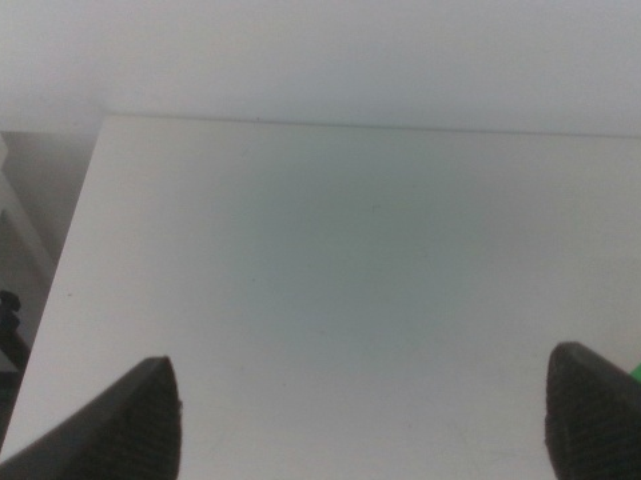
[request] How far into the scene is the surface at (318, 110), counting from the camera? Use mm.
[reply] That's 660 millimetres.
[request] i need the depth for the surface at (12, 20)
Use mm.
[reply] The surface at (12, 20) sits about 582 millimetres away.
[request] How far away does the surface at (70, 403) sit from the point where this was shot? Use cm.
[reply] Roughly 47.9 centimetres from the viewpoint.
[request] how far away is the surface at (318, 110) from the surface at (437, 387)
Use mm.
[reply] Close to 326 millimetres.
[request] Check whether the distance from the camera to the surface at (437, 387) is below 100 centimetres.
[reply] yes
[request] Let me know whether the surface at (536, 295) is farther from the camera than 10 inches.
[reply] yes
